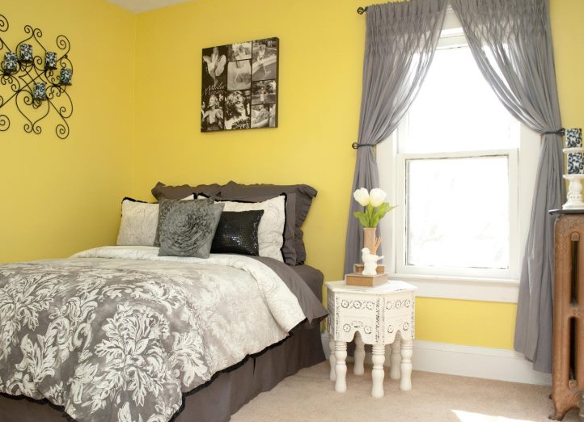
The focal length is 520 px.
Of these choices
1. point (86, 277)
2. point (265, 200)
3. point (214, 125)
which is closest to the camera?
point (86, 277)

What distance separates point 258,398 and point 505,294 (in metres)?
1.63

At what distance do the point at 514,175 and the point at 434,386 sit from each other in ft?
4.55

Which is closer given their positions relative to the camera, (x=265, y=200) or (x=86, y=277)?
(x=86, y=277)

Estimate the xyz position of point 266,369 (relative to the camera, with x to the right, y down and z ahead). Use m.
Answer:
(-0.14, 0.88, 2.91)

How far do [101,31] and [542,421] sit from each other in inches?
161

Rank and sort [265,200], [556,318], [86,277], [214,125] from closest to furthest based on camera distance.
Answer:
[86,277], [556,318], [265,200], [214,125]

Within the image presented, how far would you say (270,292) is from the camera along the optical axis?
2.74m

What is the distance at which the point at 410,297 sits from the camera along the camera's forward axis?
2.97 metres

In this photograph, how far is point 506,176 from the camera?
3.32 meters

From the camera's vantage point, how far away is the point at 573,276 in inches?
107

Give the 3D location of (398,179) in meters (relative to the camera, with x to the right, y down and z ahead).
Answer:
(0.73, -0.22, 3.57)

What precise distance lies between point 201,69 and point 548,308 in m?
3.09

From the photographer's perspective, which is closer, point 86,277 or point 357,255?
point 86,277

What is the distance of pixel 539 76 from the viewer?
3.10 m

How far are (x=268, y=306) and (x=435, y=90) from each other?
1.89m

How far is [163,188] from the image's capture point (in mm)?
4113

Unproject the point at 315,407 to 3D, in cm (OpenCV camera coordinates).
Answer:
(12, 101, 269)

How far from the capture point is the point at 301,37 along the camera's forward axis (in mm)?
3871

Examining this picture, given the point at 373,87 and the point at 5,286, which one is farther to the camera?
the point at 373,87

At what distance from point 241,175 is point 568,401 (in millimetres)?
2631

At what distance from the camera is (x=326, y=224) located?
376 cm

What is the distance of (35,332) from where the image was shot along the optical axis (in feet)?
6.51
